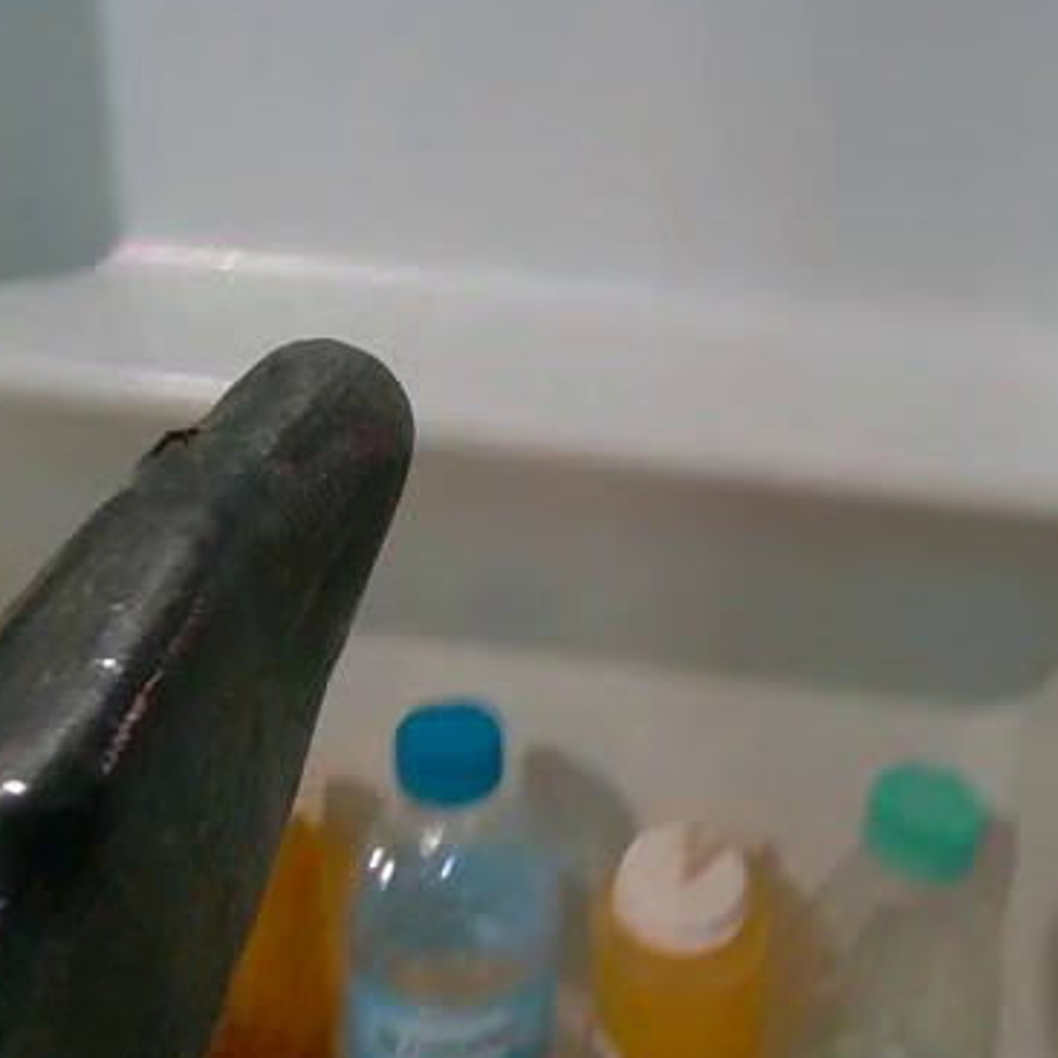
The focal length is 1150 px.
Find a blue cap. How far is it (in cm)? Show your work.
Location: (449, 744)
Opposite edges: (394, 754), (501, 754)
Span in the image = 501 - 394 = 107 px
Physical span ~ 2.5 cm
Distance from the camera = focal length * physical span / span in the image = 1150 * 2.5 / 107 = 26.9 cm
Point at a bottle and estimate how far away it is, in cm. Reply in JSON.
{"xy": [449, 1004], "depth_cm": 28.0}
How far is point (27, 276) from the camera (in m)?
0.27
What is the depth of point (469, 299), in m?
0.26
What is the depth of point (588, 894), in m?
0.30
